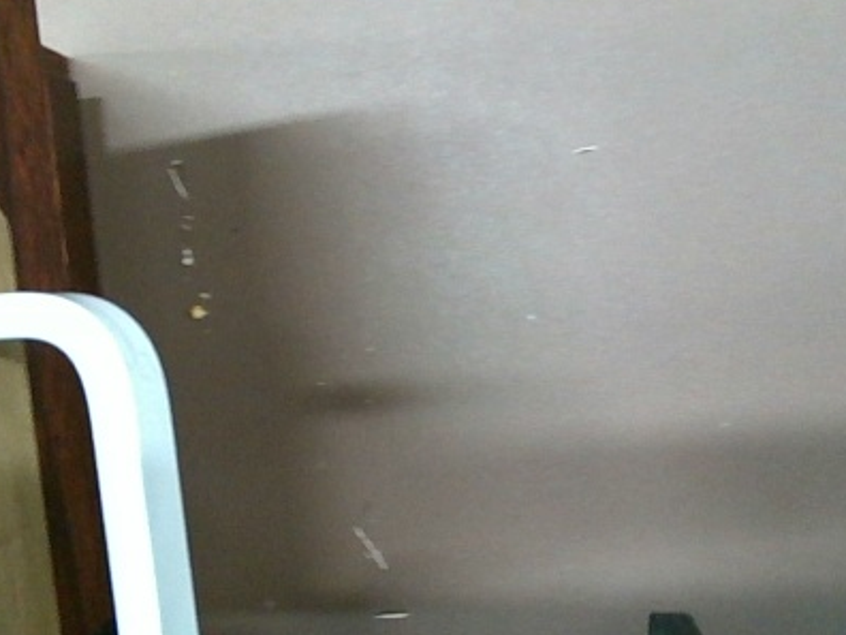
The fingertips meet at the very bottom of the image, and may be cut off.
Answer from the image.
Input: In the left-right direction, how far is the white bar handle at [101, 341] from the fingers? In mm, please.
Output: left by 47 millimeters
